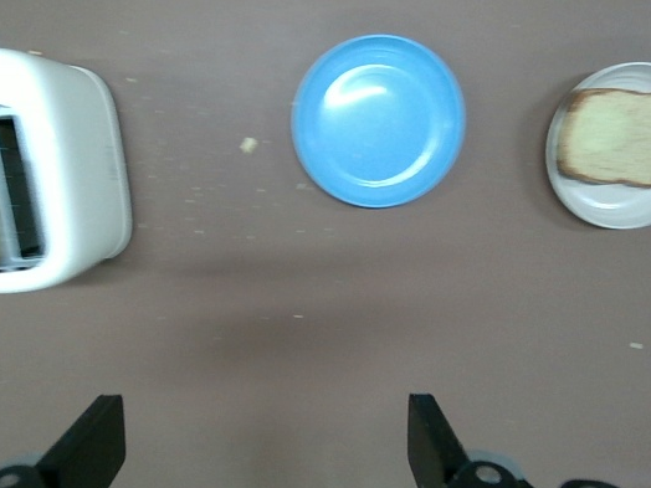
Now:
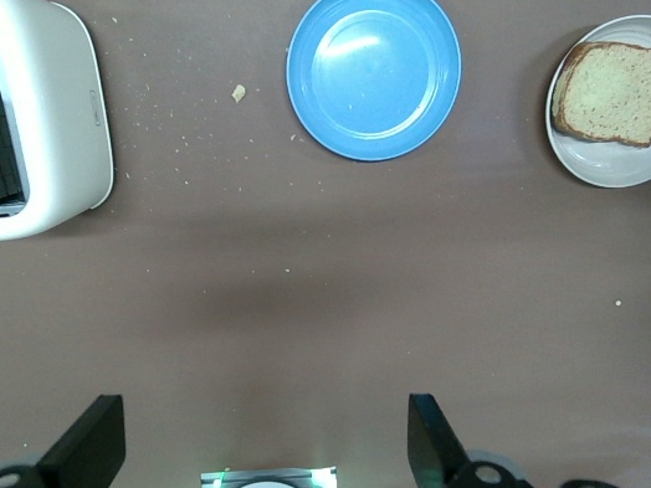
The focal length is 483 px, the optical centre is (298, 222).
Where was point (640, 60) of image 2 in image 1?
[639, 104]
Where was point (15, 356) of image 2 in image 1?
[30, 405]
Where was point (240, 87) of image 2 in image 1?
[249, 140]
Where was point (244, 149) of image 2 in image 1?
[254, 198]
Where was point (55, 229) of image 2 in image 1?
[73, 279]
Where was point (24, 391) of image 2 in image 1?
[38, 440]
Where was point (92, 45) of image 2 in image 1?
[109, 104]
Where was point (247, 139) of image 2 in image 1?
[257, 189]
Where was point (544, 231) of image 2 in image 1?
[554, 273]
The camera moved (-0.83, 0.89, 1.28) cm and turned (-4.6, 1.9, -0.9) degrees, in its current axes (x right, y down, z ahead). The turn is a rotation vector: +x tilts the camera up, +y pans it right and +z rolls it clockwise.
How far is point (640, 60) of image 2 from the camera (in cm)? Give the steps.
Same point in image 1: (639, 104)
Lens distortion: small
Without the rotation = (639, 104) rotated by (4.6, -1.9, 0.9) degrees = (625, 71)
Disparity in x = 625 - 640 = -15 px
Pixels from centre = 625 - 298 = 327 px
Depth = (focal length * move right - pixels from centre * move ahead) / disparity = (483 * (-0.83) - 327 * 1.28) / (-15) = (-400.89 - 418.56) / (-15) = -819.45 / (-15) = 54.6 cm
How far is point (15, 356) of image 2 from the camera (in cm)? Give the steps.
Same point in image 1: (30, 405)
Lens distortion: small
Without the rotation = (30, 405) rotated by (4.6, -1.9, 0.9) degrees = (14, 361)
Disparity in y = 361 - 356 = 5 px, too small to triangulate
Depth by eye ≈ 63.0 cm
